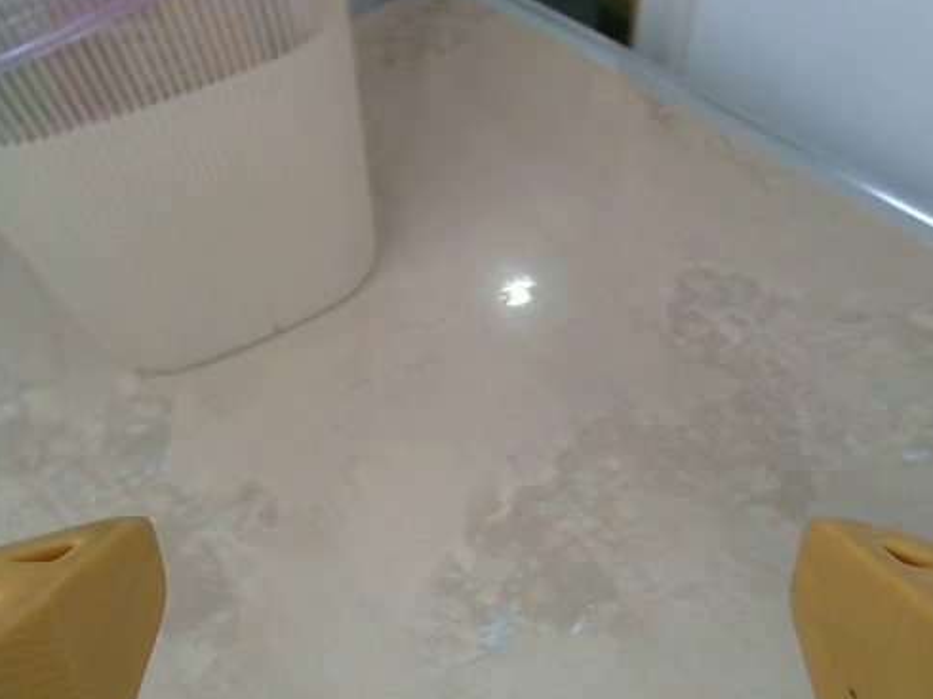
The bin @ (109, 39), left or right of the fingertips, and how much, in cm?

left 15.6 cm

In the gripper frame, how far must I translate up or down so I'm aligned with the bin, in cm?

up 2.3 cm

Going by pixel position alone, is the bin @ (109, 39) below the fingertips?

no

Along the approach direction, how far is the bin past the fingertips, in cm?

25.5 cm

